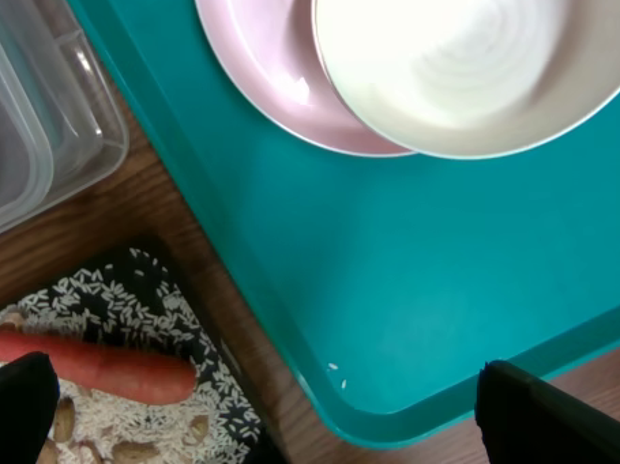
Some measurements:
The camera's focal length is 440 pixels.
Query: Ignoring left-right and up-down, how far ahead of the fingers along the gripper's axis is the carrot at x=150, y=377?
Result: 4.4 inches
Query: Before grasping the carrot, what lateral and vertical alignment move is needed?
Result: 2.6 inches to the left, then 4.5 inches down
